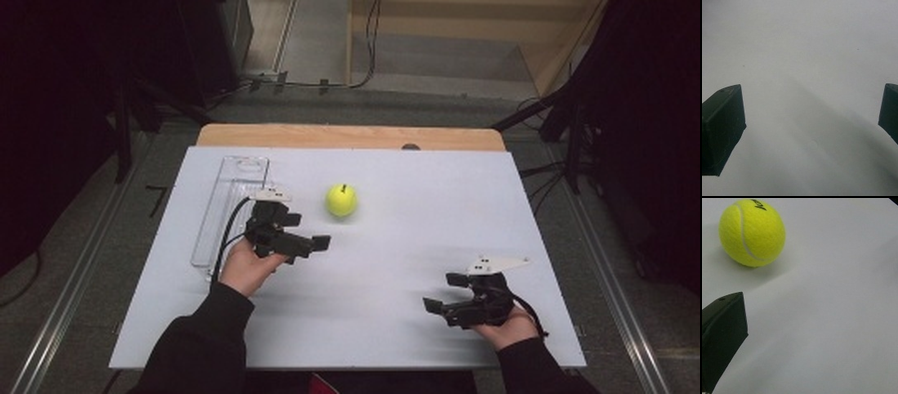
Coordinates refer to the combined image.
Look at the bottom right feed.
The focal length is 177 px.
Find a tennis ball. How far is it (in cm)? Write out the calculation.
Pixel: (752, 232)
Edges: (718, 233), (784, 233)
Apparent size = 784 − 718 = 66 px
Real size ≈ 6.2 cm
Depth = focal length × real size ÷ apparent size = 177 × 6.2 ÷ 66 = 16.6 cm
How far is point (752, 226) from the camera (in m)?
0.157
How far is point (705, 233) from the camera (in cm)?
20.5
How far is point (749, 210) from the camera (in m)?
0.159
